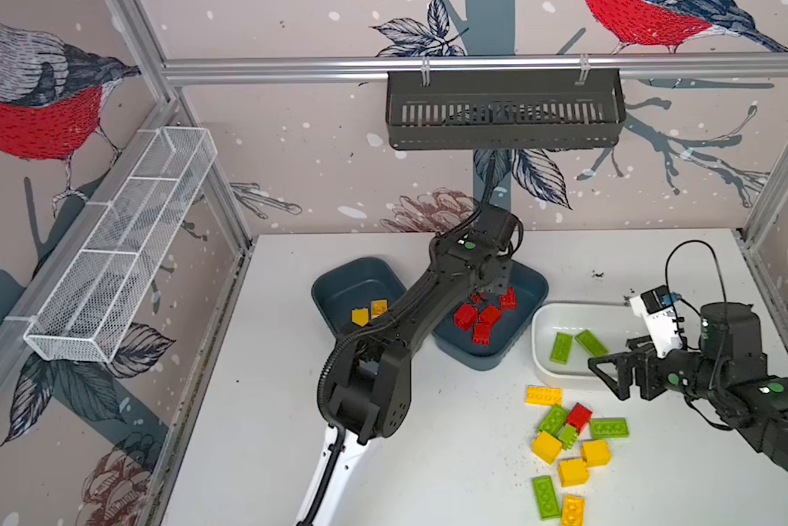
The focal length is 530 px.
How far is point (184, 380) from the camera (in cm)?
105.6
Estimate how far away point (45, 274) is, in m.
0.694
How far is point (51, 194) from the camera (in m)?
0.747
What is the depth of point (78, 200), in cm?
78.9
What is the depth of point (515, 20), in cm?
94.4
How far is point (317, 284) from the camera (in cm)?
109.0
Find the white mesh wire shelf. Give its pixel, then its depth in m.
(120, 257), 0.788 m
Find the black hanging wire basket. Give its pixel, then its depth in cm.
(583, 107), 97.4 cm
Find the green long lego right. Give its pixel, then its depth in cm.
(603, 429), 93.5 cm
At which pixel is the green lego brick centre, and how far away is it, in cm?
(553, 422), 94.1 cm
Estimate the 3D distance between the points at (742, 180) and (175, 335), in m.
1.228
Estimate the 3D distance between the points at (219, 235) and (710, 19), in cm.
109.0
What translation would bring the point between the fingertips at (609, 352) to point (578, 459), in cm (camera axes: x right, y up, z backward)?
-3.5, -18.4, -6.0
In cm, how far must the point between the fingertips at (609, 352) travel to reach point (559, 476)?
22.6
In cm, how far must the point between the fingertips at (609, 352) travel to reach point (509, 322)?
25.4
